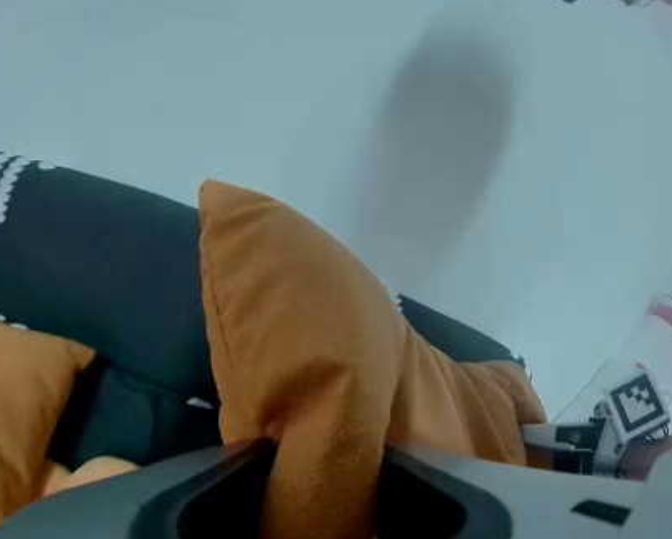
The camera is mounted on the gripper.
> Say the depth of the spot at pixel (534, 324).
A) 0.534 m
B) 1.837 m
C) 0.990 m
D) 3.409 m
A) 0.534 m
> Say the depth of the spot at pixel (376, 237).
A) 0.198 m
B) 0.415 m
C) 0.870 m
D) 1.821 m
B) 0.415 m
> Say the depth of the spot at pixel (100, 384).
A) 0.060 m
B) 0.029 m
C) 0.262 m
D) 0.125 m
C) 0.262 m
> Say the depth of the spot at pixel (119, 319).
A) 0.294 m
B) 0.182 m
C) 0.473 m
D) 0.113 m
A) 0.294 m
